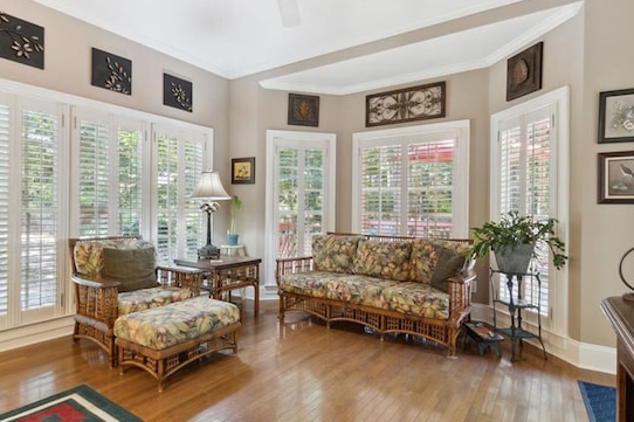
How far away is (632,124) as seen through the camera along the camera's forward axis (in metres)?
2.61

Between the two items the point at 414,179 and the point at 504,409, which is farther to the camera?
the point at 414,179

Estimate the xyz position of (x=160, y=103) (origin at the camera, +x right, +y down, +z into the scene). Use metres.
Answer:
(-1.86, -1.28, 4.28)

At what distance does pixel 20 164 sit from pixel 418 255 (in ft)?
12.6

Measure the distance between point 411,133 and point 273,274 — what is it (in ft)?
8.59

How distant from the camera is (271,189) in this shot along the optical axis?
15.9ft

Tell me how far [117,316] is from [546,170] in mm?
3930

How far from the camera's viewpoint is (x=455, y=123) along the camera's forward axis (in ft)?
13.4

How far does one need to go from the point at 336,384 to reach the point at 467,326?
1.46 meters

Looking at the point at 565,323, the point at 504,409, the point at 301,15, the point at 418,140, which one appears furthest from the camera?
the point at 418,140

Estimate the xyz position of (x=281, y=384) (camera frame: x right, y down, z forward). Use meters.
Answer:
(-0.25, 1.25, 2.49)

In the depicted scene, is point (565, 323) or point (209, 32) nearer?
point (565, 323)

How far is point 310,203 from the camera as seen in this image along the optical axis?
4.90 meters

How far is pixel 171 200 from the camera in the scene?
4.34 m

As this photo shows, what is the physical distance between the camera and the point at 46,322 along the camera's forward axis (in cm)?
332

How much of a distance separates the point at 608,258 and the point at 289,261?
3034 millimetres

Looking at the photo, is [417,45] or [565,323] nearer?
[565,323]

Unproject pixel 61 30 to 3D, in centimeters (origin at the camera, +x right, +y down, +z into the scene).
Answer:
(-242, -171, 345)

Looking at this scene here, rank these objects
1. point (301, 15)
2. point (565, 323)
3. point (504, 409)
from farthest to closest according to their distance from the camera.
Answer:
point (301, 15)
point (565, 323)
point (504, 409)

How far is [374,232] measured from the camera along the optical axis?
183 inches

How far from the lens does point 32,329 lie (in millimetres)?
3238

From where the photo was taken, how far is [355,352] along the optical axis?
3.06 metres

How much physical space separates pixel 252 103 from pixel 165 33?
1305 mm
